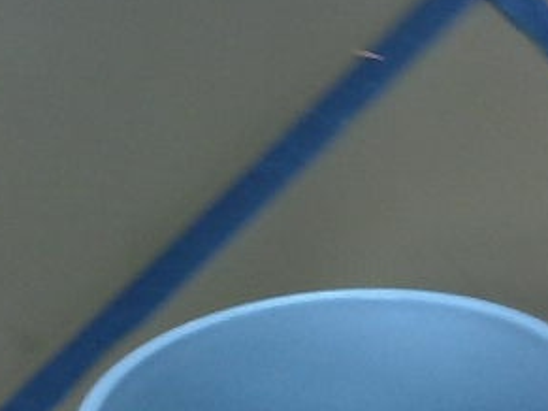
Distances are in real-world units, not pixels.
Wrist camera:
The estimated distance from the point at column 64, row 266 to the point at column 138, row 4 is 6.8 centimeters.
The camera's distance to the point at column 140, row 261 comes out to 22.2 centimeters.
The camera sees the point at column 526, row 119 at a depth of 22.4 centimeters.
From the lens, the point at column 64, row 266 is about 22.1 centimeters away.
